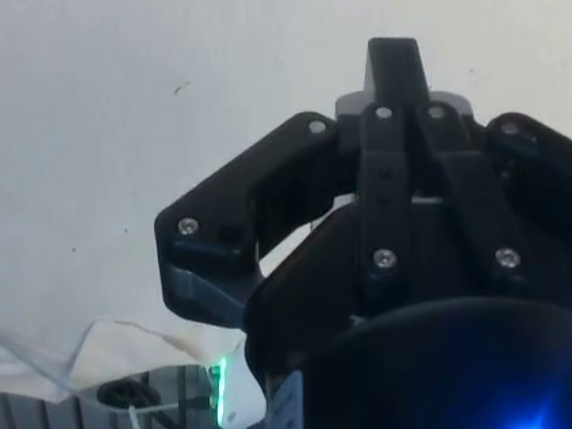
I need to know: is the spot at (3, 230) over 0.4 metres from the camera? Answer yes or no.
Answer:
Yes
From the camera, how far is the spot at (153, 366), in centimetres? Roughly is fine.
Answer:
88 centimetres or so.
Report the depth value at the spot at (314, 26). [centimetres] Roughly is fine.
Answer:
Somewhere near 62 centimetres.
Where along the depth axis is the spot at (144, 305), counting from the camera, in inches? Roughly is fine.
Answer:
33 inches from the camera.
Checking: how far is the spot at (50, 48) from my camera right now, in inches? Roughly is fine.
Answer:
I'd estimate 25 inches.
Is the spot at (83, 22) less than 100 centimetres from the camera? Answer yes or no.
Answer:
Yes
